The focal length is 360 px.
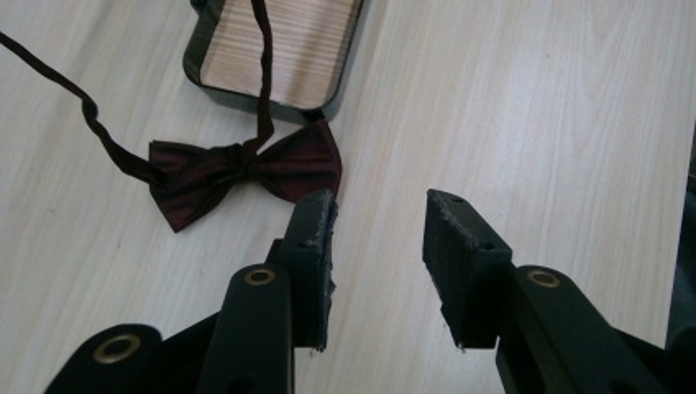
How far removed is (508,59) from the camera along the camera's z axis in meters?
0.243

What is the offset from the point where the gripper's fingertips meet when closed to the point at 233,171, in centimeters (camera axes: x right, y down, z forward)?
(-7.3, -2.2, 8.5)

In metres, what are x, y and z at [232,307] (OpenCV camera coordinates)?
(-0.020, 0.019, 0.062)

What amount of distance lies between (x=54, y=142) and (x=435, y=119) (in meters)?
0.261

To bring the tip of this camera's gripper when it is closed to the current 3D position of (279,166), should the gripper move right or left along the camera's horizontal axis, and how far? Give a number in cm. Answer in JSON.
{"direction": "left", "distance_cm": 5.2}

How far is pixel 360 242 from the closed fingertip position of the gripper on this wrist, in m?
0.116

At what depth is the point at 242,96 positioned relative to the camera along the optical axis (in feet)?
0.700

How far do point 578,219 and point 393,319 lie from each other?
0.134 meters

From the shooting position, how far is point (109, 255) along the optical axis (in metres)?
0.231

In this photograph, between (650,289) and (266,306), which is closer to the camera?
(266,306)

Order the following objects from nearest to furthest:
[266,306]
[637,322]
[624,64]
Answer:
[266,306] < [637,322] < [624,64]

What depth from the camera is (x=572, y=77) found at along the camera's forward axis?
0.240 metres

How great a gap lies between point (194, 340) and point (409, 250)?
0.577ft

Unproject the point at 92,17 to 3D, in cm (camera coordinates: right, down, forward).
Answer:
(-18.6, -13.1, 25.7)

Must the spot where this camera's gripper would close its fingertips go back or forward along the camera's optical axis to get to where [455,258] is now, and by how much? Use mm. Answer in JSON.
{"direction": "back", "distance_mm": 32}

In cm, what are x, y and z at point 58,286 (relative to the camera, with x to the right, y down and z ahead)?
(-18.8, 5.8, 22.9)

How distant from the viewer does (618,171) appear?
0.230 m

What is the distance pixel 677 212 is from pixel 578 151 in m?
0.070

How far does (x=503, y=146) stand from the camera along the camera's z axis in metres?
0.234

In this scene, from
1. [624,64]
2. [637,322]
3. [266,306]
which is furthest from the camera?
[624,64]

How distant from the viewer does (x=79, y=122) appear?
0.804 ft

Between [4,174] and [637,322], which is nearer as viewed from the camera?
[637,322]

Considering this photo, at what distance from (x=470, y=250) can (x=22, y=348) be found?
289 mm

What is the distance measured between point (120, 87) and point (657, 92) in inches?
14.45

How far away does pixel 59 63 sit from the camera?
25.2 cm

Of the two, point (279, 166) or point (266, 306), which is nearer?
point (266, 306)

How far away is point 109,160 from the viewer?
0.241 m
